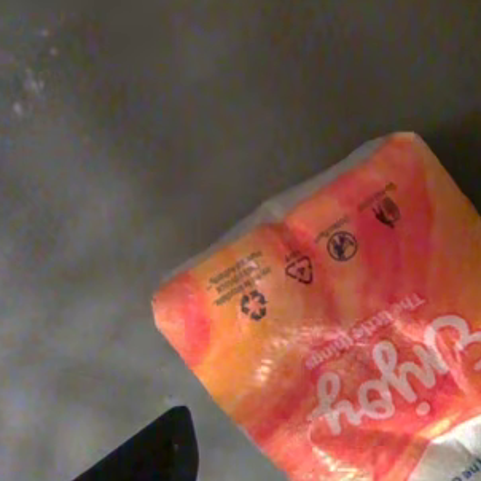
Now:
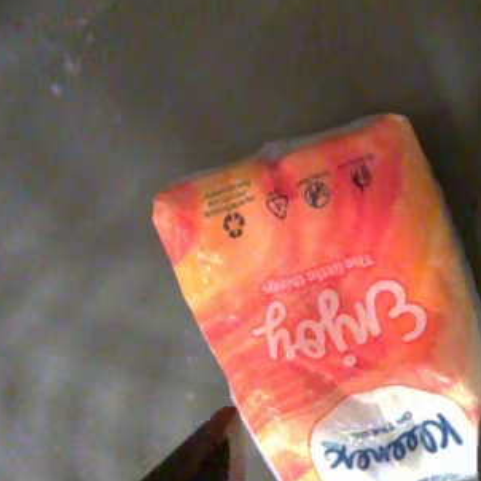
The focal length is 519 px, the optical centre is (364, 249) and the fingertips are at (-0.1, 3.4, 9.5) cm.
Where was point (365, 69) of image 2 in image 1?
[360, 85]
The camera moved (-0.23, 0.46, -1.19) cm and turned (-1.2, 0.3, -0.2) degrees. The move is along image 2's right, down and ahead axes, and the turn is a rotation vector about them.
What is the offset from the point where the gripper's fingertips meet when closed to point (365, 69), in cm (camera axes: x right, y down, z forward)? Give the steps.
Same point in image 1: (360, 85)
Lens distortion: small
With the camera's turn undone = (360, 85) rotated by (1.2, -0.3, 0.2) degrees = (358, 73)
Shift in x = 358 − 365 = -7 px, too small to triangulate
Depth by eye ≈ 11.3 cm
Right of the camera = (x − centre x) × depth / focal length = (365 − 364) × 11.3 / 519 = 0.0 cm
Down from the camera = (y − centre y) × depth / focal length = (69 − 249) × 11.3 / 519 = -3.9 cm
Offset = (right, down, depth) − fingertips = (0.0, -3.9, 11.3) − (-0.1, 3.4, 9.5) = (0.1, -7.3, 1.8) cm
Between the fingers? no
